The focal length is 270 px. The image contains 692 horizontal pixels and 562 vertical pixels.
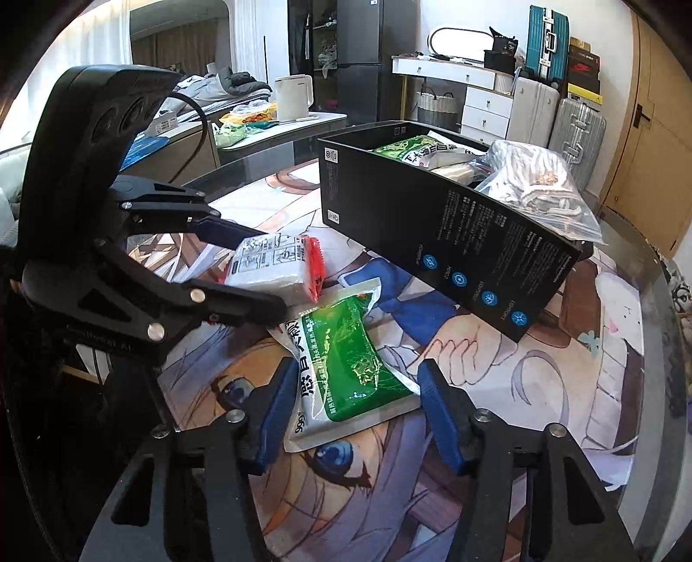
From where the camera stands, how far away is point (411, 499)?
3.69 inches

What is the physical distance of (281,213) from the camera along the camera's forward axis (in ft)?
0.792

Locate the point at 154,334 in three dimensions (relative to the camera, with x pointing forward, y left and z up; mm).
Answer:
(83, 82, -14)

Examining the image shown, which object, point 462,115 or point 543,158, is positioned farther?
point 462,115

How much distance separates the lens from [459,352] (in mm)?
147

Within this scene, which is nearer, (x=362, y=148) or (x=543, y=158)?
(x=543, y=158)

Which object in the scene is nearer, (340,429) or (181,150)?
(340,429)

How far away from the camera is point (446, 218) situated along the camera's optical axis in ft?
0.458

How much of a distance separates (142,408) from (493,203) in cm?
22.8

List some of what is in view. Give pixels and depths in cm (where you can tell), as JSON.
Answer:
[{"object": "round glass table", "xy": [661, 346]}, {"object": "black box", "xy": [432, 225], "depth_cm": 15.0}, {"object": "anime-print mat", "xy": [540, 389], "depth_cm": 12.7}, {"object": "white packet", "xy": [268, 268], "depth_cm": 14.4}]

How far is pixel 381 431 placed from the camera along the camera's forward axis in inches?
4.60

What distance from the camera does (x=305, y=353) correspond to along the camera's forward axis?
0.430 feet

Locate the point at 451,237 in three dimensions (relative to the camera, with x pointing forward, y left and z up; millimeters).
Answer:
(145, -54, 36)

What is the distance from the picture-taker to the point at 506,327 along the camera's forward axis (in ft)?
0.493

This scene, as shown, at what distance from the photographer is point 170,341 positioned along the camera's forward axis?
0.297 feet

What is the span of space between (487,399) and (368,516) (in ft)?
0.284

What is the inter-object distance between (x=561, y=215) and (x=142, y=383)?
0.873ft

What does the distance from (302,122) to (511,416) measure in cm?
122.7
